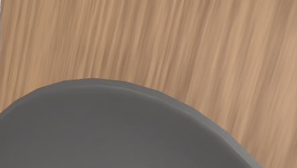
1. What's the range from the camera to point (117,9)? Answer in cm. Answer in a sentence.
In camera coordinates, point (117,9) has a depth of 19.7 cm.
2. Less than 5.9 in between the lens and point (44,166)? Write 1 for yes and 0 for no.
0
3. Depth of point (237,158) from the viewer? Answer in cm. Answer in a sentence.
Point (237,158) appears at a camera distance of 15.3 cm.
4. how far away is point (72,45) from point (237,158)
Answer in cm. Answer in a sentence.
From point (237,158) to point (72,45) it is 11.7 cm.
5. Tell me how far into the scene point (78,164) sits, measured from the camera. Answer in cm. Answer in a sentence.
Point (78,164) appears at a camera distance of 20.8 cm.
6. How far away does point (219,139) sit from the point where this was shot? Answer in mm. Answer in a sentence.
In this image, the depth of point (219,139) is roughly 153 mm.
